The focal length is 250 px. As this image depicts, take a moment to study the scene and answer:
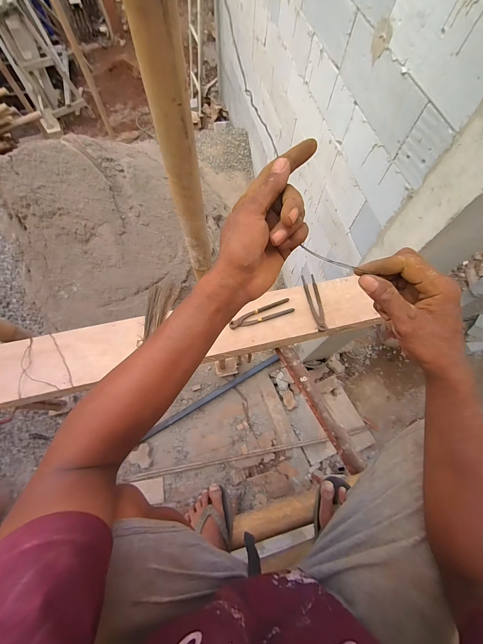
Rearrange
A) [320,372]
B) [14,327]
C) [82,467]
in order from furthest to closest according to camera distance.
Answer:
[320,372] > [14,327] > [82,467]

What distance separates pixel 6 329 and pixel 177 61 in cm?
106.6

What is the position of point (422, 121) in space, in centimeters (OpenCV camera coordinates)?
(64.7, -71.0, 90.8)

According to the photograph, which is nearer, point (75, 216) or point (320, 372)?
point (75, 216)

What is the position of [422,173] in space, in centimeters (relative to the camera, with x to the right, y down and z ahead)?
(67.1, -54.9, 94.3)

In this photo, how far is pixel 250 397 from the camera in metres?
2.660

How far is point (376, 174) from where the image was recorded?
1.175 m

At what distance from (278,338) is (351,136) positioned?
3.914 feet

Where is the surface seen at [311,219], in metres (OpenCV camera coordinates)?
(0.526, -0.760, 1.900)

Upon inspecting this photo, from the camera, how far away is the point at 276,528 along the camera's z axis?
64.0 centimetres

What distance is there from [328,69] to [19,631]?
213.6 centimetres

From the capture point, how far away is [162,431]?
2498mm

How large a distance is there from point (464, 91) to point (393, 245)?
46.5 cm

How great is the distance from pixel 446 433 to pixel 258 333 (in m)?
0.593

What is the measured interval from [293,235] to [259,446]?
8.385ft

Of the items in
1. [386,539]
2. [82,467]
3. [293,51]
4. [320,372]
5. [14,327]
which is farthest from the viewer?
[320,372]

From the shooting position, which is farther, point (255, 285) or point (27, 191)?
point (27, 191)

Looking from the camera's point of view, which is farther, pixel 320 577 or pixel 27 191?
pixel 27 191

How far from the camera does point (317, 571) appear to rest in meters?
0.362

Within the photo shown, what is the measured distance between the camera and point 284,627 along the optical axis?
28.0 centimetres

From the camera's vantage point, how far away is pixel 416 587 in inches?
12.49

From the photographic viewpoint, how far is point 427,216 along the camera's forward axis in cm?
86.1

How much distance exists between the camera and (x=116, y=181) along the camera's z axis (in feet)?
7.524
